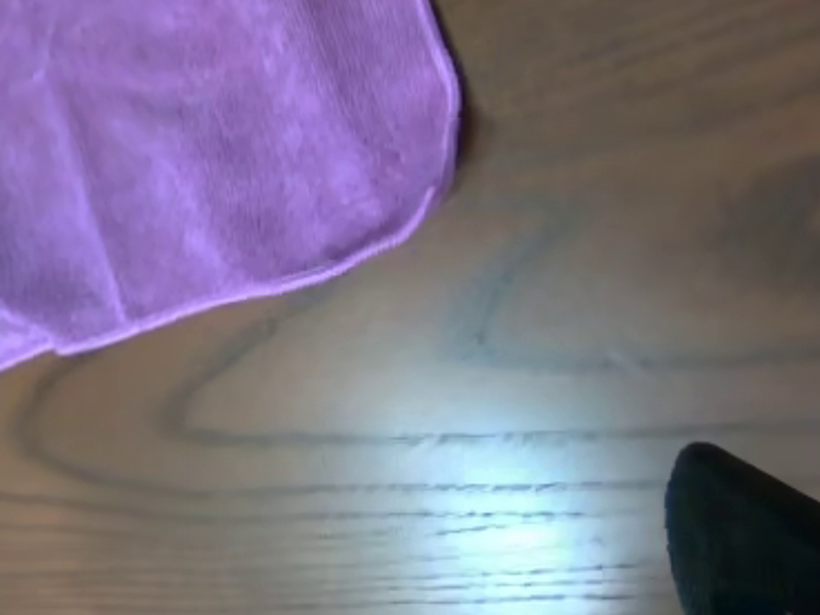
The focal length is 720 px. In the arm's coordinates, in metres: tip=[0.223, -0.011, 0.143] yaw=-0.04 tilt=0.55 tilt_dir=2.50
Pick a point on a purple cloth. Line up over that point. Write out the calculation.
Purple cloth: at (147, 54)
Going straight down, the gripper lands at: (531, 286)
Gap right in the picture ≈ -0.153 m
Gap up in the picture ≈ 0.080 m
Picture right, in the arm's axes = (cos(yaw), sin(yaw)) = (cos(-0.04), sin(-0.04)) = (0.999, -0.040)
Picture up, in the arm's axes = (-sin(yaw), cos(yaw)) = (0.040, 0.999)
Move = gap right × picture right + gap up × picture up = -0.153 × (0.999, -0.040) + 0.080 × (0.040, 0.999) = (-0.150, 0.086) m
New position = tip + move = (0.223, -0.011) + (-0.150, 0.086) = (0.073, 0.075) m
Length of the move = √((-0.150)² + 0.086²) = 0.173 m
Already lined up (within 0.02 m)? 0.173 ≥ 0.02, so no
